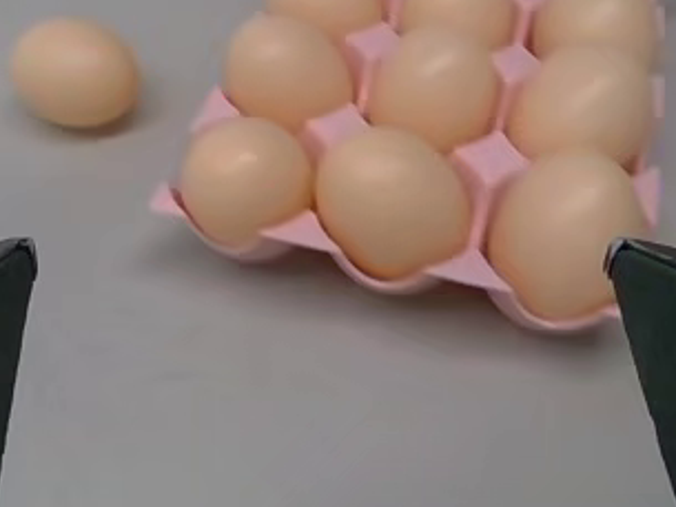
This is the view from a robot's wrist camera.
The camera is separated from the spot at (196, 410) by 230 millimeters.
The camera is separated from the spot at (3, 353) by 88 millimeters.
The camera is separated from the spot at (530, 107) by 279 millimeters.
The camera is separated from the spot at (659, 282) by 98 millimeters.
The camera is separated from the spot at (470, 122) by 279 millimeters.
The camera is separated from the spot at (349, 142) by 248 millimeters.
